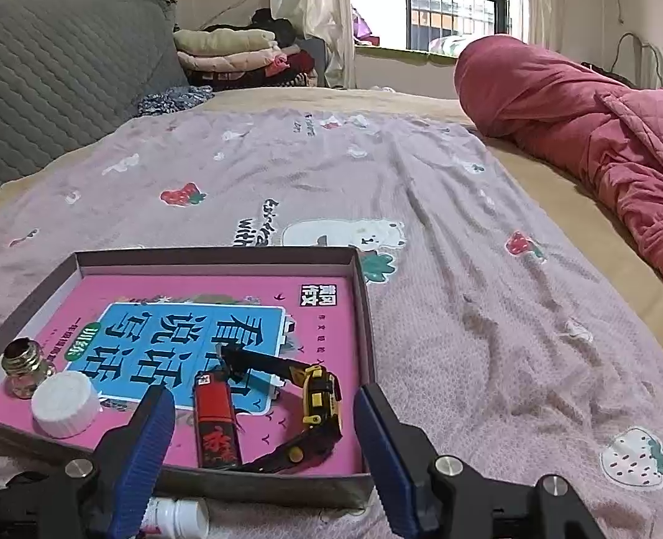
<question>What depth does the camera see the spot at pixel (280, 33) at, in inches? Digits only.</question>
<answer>83</answer>
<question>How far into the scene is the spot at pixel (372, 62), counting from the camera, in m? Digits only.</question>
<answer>2.56</answer>
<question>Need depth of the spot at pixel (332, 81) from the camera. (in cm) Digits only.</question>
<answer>249</answer>
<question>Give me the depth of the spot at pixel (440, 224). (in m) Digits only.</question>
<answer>0.46</answer>
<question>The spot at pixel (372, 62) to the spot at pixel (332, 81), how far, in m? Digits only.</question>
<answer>0.37</answer>
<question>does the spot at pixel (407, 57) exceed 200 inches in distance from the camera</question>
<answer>No</answer>
